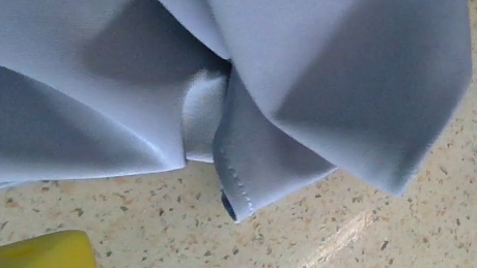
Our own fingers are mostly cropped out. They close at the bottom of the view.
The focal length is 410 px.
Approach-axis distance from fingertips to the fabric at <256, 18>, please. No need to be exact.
About 4 cm.

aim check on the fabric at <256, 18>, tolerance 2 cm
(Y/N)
N

